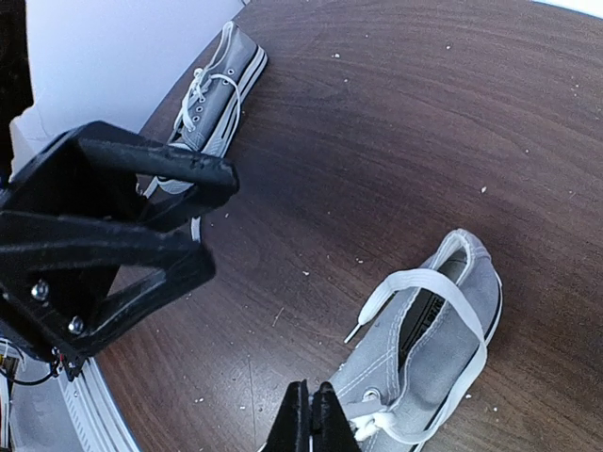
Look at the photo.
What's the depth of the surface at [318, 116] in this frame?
About 33.3 cm.
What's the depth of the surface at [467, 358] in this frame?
About 15.7 cm.
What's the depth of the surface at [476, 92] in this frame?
About 25.4 cm.
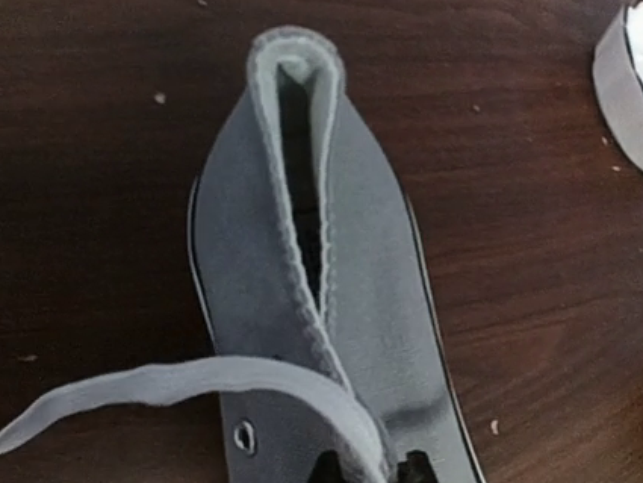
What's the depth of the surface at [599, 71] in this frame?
About 28.9 cm.
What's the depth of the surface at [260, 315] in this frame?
About 11.2 cm.
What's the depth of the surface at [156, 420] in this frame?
About 17.2 cm.
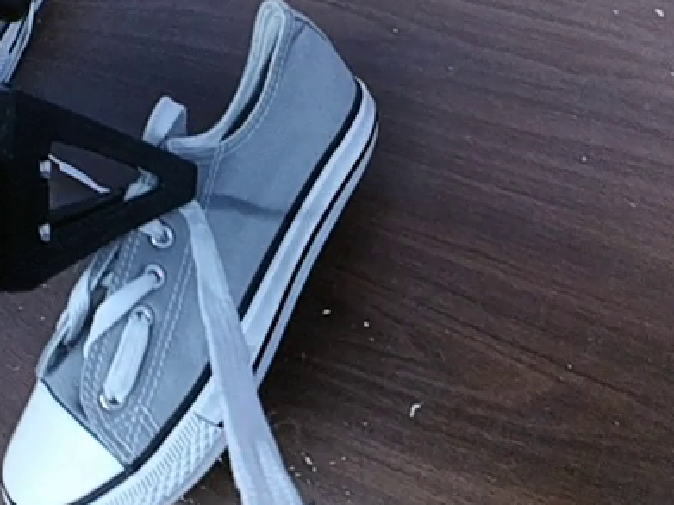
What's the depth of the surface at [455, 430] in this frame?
About 26.1 cm.
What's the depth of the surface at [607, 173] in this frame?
About 29.5 cm.
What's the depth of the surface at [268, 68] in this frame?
About 24.1 cm.
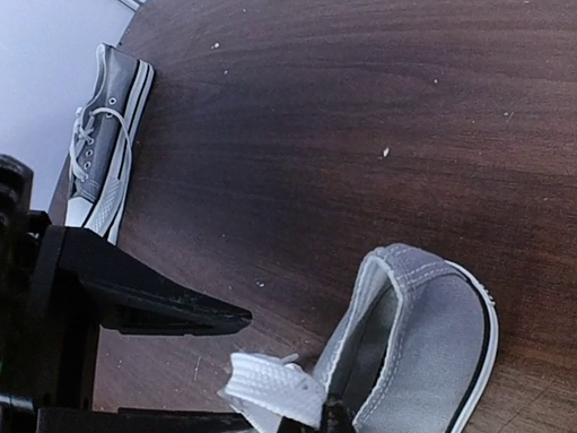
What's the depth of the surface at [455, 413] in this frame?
About 14.0 cm.
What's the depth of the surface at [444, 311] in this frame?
About 13.1 cm.
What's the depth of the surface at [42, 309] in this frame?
About 11.2 cm.
